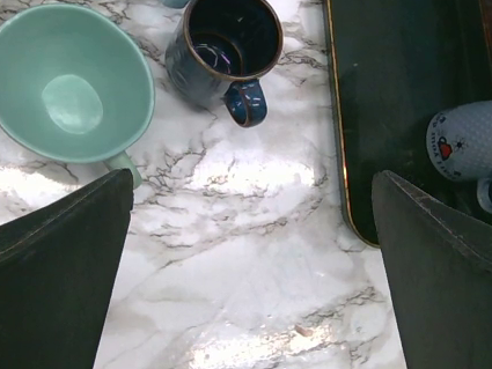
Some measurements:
Operator: If this image were displayed mirrored, would the teal cup at (65, 79) show up on the left or right half?
1. left 2. right
Robot: 2.
Operator: Trimming the picture from its left side, which would disappear sooner: the dark blue cup at (227, 43) or the teal cup at (65, 79)?
1. the dark blue cup 2. the teal cup
Robot: 2.
